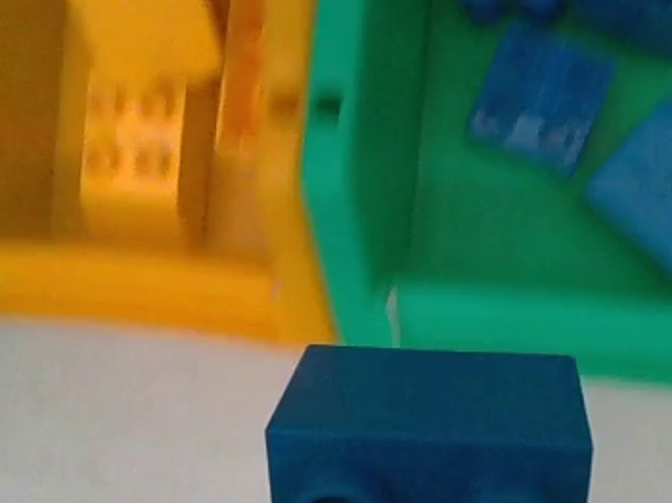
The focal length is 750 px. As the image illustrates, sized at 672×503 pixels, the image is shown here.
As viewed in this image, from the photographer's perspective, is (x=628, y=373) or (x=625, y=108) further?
(x=625, y=108)

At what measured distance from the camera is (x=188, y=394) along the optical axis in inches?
9.84

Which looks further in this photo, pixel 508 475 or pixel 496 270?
pixel 496 270

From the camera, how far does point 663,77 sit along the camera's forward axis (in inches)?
8.25

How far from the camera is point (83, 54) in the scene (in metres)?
0.260

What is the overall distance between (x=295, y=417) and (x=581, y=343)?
11.8cm

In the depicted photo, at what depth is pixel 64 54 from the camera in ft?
0.859

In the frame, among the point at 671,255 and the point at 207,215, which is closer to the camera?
the point at 671,255

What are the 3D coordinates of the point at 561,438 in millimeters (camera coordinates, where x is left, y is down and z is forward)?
(-21, 18, 69)

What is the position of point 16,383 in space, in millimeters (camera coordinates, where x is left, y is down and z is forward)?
(109, 46, 268)

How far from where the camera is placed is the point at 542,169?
0.219 metres

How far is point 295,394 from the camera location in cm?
7.9

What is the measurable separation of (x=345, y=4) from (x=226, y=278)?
0.076m

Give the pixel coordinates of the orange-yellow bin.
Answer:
(4, 264)

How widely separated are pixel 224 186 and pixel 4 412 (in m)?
0.112

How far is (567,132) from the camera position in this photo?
0.197m

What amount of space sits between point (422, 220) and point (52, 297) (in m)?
0.108

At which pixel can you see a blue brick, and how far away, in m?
(427, 488), 0.072 m

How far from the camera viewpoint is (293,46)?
160mm
